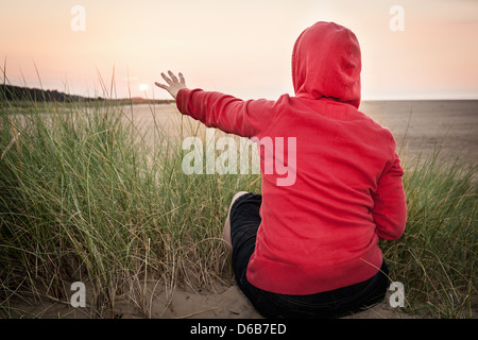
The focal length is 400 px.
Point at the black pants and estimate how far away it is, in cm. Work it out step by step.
Pixel: (287, 302)
Endpoints: (232, 238), (357, 310)
Span in pixels = sqrt((357 - 232)**2 + (310 - 238)**2) = 144 px
Physical span ~ 49.2 cm
Depth = focal length * physical span / span in pixels = 400 * 49.2 / 144 = 136.7 cm
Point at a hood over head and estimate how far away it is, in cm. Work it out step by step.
Pixel: (327, 64)
Endpoints: (317, 22), (337, 100)
Span in pixels = sqrt((337 - 317)**2 + (100 - 22)**2) = 81 px
Physical span ~ 26.3 cm
Depth = focal length * physical span / span in pixels = 400 * 26.3 / 81 = 129.9 cm
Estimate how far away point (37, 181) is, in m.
1.693
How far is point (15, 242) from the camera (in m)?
1.621
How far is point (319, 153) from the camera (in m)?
1.225
